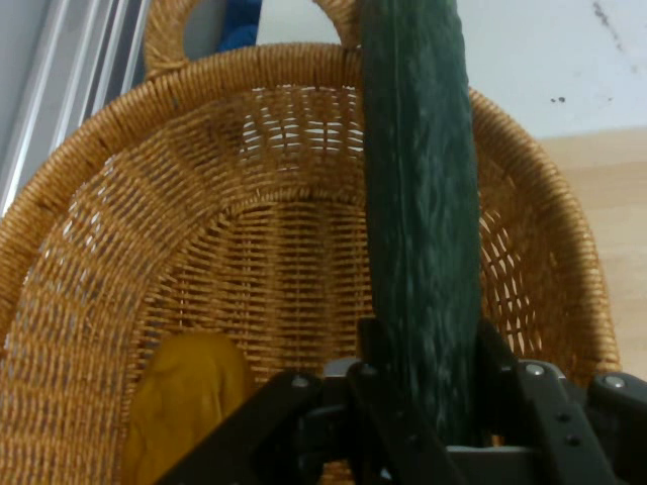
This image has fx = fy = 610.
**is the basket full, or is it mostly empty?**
mostly empty

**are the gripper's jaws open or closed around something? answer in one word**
closed

**Find the distance between the cucumber at <420, 232> and the camera. Use a full sentence.**
From the viewpoint of this photo, the cucumber at <420, 232> is 15.1 cm away.

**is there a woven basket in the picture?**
yes, there's a brown woven basket.

**How far is the cucumber at <420, 232> away from the surface at <581, 309>? Use a full sentence.**
distance from the cucumber at <420, 232> to the surface at <581, 309> is roughly 10.7 cm

**What's the distance to the surface at <529, 102> from the camera position? Use a full sentence.**
The camera is separated from the surface at <529, 102> by 34.0 cm.

